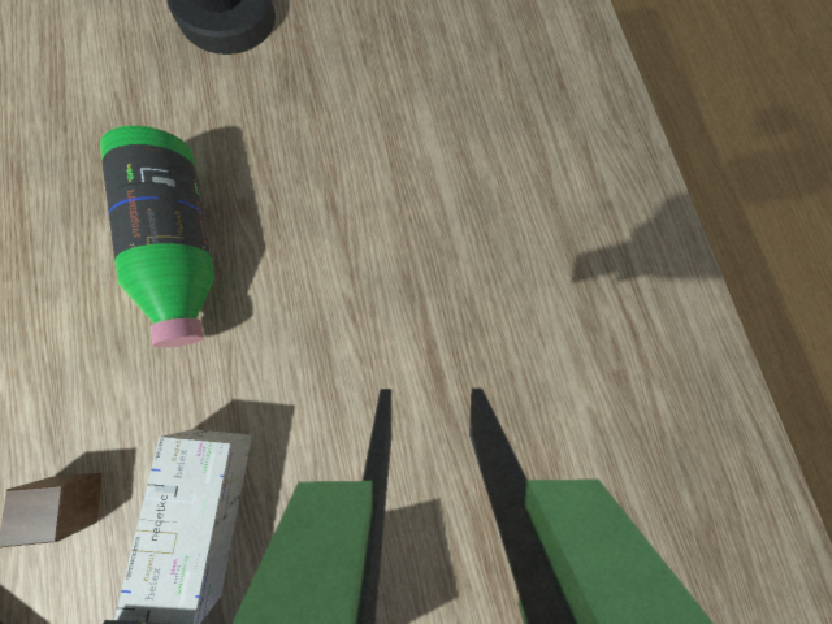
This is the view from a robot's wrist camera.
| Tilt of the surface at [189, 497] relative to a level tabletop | 0° |
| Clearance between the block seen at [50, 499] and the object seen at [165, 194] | 0.096 m |
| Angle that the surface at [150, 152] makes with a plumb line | 63° |
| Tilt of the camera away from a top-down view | 13° |
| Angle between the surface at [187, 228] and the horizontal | 59° |
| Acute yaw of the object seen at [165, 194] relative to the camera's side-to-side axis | 75° |
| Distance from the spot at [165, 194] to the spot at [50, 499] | 0.207 m |
